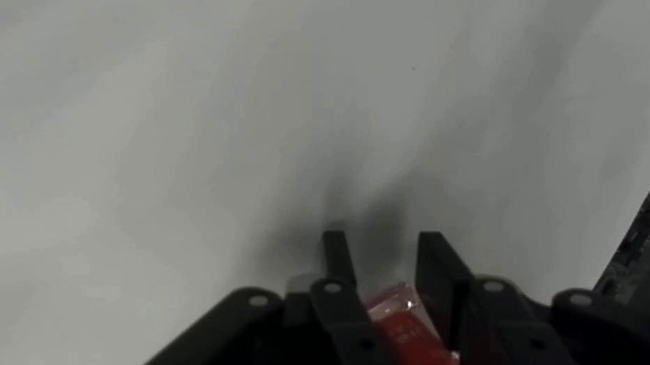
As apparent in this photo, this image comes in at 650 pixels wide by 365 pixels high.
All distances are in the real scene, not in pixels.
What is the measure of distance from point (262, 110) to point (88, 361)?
0.369ft

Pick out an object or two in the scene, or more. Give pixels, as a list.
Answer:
- red bottle [415,344]

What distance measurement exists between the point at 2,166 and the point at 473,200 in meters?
0.161

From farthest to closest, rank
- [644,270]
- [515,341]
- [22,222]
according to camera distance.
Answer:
[644,270]
[22,222]
[515,341]

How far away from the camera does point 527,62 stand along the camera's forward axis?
176 millimetres

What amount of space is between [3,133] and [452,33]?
0.487 feet

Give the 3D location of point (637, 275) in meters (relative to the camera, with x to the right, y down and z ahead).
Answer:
(0.764, 0.229, 1.300)

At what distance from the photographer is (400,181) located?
18.1 cm

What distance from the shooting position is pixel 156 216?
171mm

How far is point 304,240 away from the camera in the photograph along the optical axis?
18.1cm

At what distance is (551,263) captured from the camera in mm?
197

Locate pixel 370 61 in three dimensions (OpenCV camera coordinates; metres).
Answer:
(0.014, -0.040, 0.169)

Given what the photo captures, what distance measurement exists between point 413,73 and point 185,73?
0.074m

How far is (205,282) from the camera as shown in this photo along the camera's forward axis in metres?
0.180

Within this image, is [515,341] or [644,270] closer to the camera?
[515,341]

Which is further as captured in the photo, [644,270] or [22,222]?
[644,270]

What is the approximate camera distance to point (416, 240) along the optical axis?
187mm

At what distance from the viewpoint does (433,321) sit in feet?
0.514
